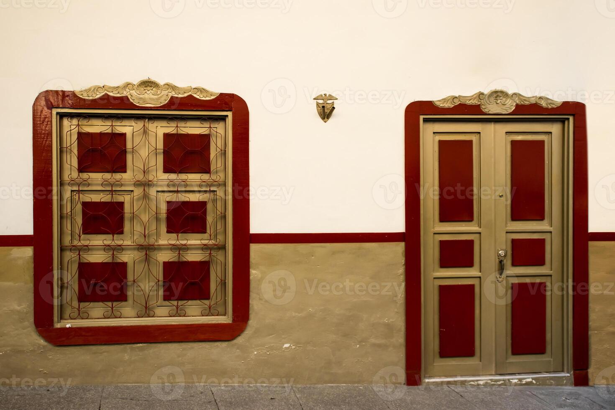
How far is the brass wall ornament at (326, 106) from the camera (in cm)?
376.8
